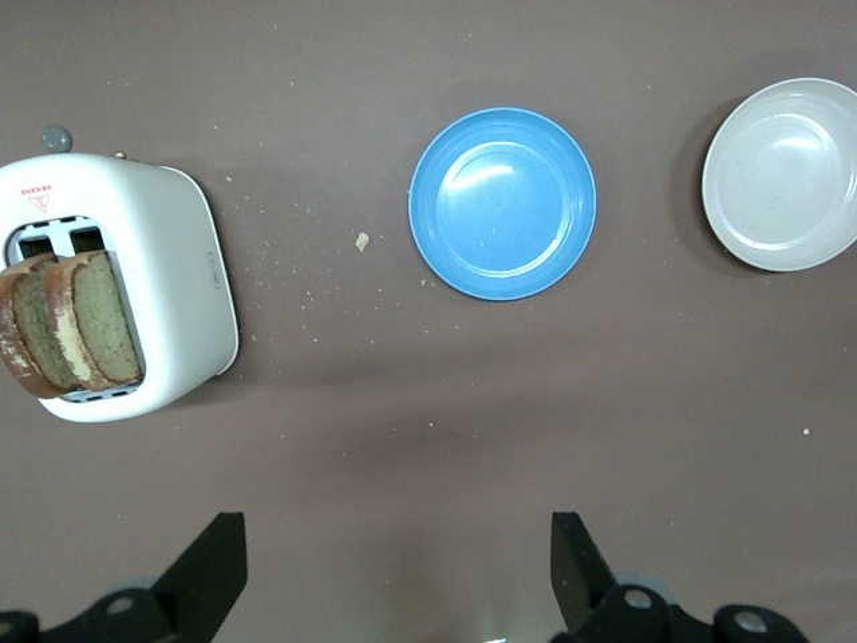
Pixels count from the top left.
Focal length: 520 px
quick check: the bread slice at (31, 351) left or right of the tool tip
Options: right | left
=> left
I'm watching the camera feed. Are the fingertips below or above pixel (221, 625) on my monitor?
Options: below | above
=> above
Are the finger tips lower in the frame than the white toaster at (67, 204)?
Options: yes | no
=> yes
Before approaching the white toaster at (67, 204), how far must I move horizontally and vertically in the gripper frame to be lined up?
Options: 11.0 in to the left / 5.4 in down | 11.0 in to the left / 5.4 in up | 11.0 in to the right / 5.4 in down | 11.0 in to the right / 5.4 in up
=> 11.0 in to the left / 5.4 in up
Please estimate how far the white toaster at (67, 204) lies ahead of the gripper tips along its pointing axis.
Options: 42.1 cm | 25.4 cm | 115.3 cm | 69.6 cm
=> 25.4 cm
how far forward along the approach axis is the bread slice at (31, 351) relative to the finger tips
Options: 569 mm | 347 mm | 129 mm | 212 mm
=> 212 mm
